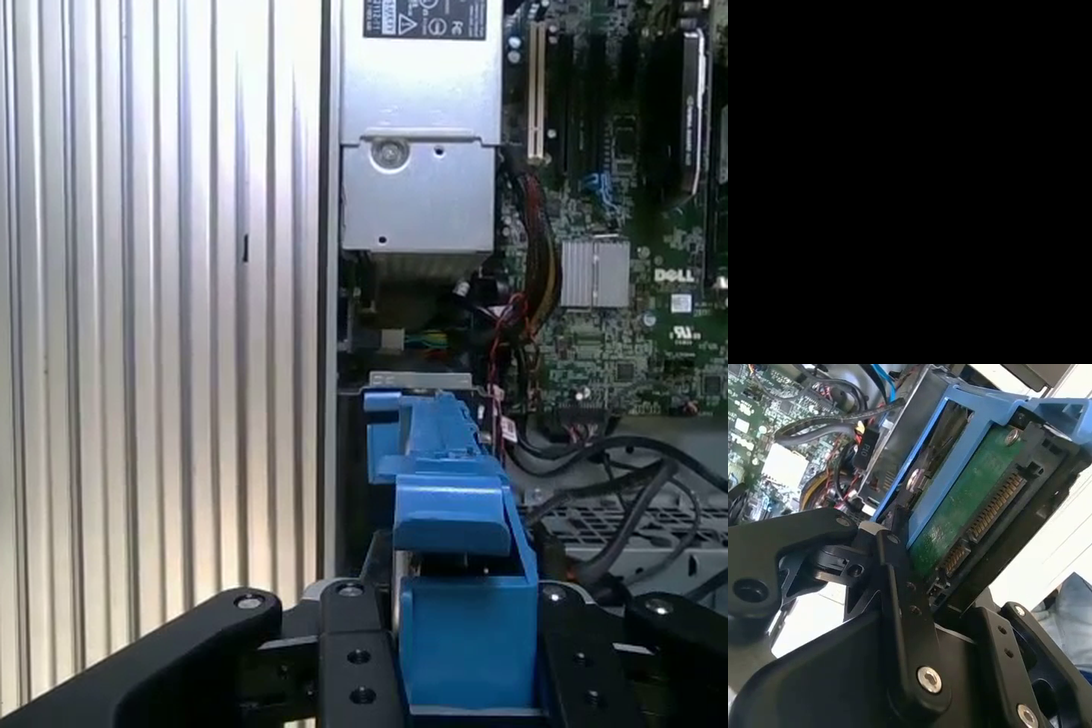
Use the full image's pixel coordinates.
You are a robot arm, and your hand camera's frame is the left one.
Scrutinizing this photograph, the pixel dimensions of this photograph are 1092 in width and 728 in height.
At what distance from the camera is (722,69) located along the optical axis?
36.2 centimetres

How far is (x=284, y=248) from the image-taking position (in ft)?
1.379

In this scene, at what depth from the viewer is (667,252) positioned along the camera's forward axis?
0.381 metres

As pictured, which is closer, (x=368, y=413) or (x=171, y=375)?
(x=368, y=413)

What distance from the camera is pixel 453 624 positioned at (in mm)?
103

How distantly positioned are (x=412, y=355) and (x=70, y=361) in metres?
0.252

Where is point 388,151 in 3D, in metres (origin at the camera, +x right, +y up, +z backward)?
(0.010, 0.087, -0.247)

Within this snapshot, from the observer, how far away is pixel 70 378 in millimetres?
425

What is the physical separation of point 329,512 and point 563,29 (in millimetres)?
334

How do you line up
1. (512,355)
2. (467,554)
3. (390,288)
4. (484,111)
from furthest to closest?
(390,288), (512,355), (484,111), (467,554)

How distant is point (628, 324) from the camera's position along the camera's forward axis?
0.384m

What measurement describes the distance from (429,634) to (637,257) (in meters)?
0.345

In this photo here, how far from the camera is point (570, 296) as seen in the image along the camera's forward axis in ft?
1.248

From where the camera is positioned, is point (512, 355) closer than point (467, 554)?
No

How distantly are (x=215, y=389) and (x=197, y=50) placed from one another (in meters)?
0.231

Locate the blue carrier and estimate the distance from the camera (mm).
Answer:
(455, 509), 109 mm

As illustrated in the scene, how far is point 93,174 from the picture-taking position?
417mm

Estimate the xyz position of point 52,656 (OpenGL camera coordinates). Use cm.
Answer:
(-22.0, -20.6, -42.6)
